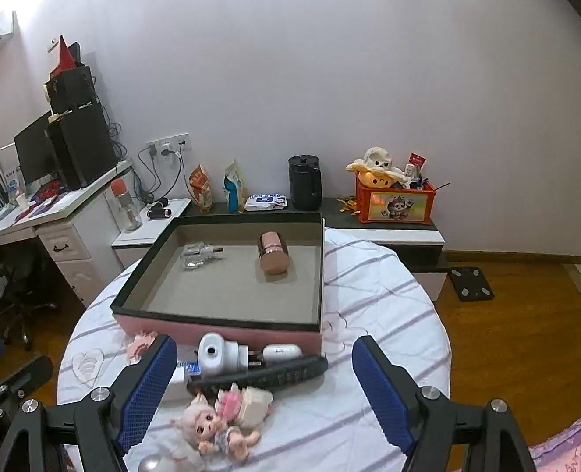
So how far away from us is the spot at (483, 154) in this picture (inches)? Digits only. 43.7
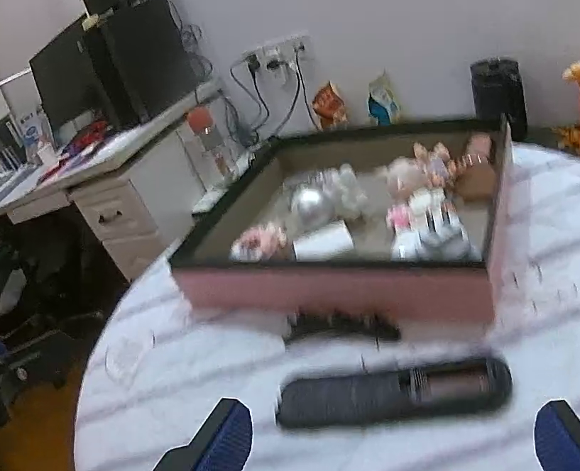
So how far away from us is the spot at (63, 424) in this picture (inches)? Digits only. 58.0
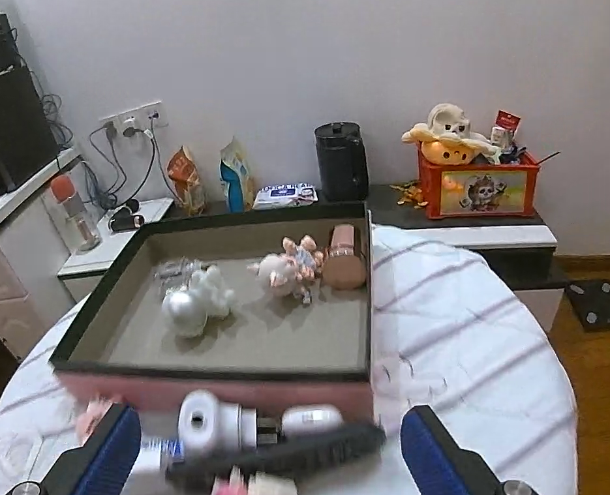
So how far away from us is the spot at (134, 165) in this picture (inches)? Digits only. 51.8
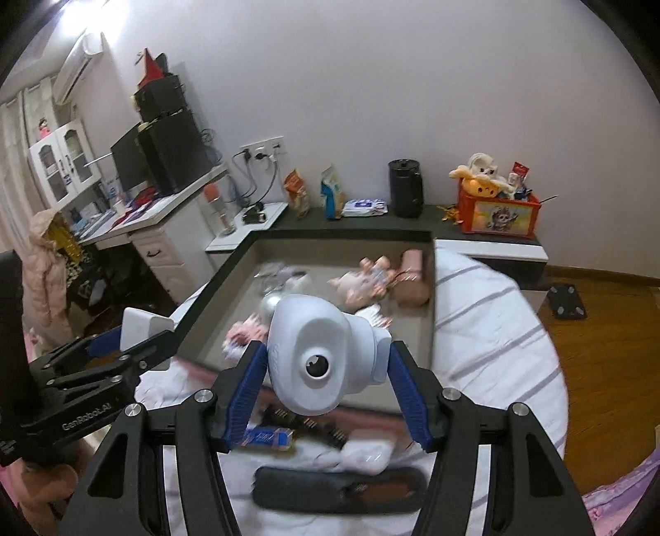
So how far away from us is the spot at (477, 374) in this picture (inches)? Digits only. 8.3
